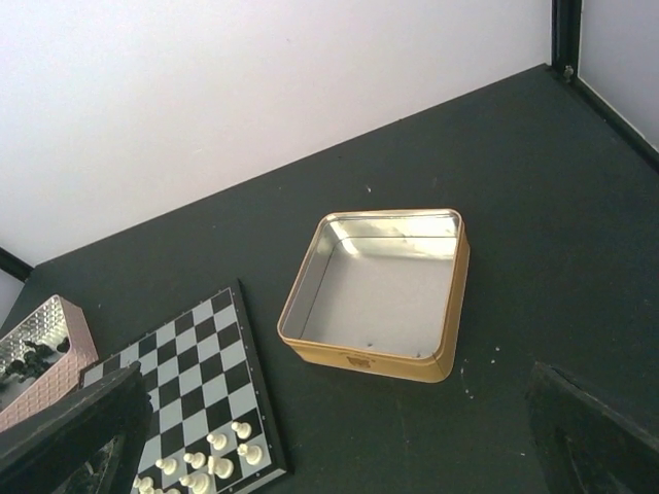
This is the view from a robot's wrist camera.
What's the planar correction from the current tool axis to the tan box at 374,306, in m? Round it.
0.05 m to the right, then 0.20 m down
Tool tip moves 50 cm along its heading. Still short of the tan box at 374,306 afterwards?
no
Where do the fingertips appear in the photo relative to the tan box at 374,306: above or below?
below
